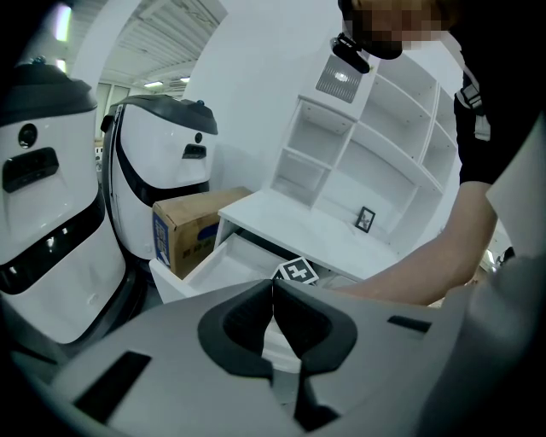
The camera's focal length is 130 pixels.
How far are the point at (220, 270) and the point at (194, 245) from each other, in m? about 0.171 meters
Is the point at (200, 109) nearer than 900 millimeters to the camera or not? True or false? true
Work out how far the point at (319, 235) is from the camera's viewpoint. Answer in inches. about 18.9 inches
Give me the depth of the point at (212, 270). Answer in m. about 0.381 meters
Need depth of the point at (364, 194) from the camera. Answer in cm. about 80.1 centimeters
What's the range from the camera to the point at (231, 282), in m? about 0.384 meters
